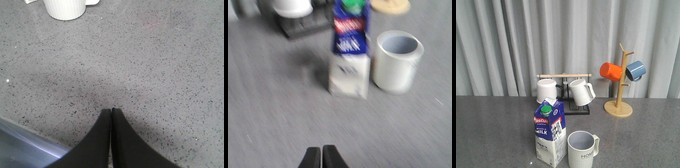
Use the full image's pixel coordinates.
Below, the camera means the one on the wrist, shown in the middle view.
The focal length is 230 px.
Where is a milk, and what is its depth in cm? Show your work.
Position in the image: (350, 52)
Opposite edges: (332, 47), (368, 49)
Apparent span = sqrt((368 - 332)**2 + (49 - 47)**2) = 36 px
True span ~ 6.4 cm
Depth = focal length * true span / apparent span = 230 * 6.4 / 36 = 40.9 cm
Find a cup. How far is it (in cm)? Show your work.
Position in the image: (397, 61)
Opposite edges: (384, 90), (405, 32)
Apparent span = sqrt((405 - 384)**2 + (90 - 32)**2) = 62 px
True span ~ 12.7 cm
Depth = focal length * true span / apparent span = 230 * 12.7 / 62 = 47.1 cm
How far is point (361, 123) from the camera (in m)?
0.449
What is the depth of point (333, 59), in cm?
43.4
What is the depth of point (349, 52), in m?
0.413
